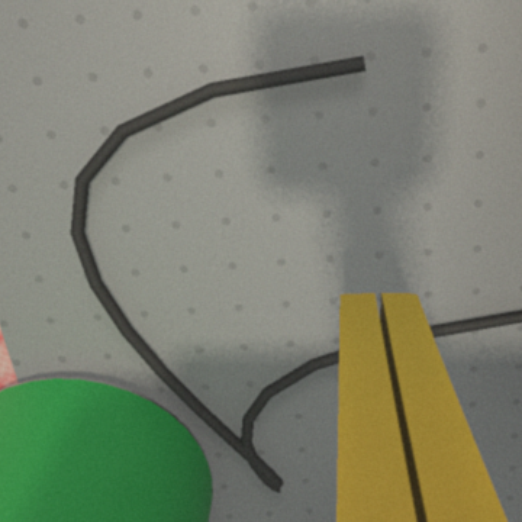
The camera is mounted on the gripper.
Operator: how far forward must the claw go to be level with the point at (261, 3)
(in cm) Answer in JSON.
Robot: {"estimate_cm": 4.5}
Operator: Which way is the point at (261, 3) from the gripper, left or right? Answer in JSON.
Robot: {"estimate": "left"}
Operator: Distance from the end of the fingers to the point at (353, 190), please. (in cm) Answer in JSON.
Robot: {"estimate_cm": 4.4}
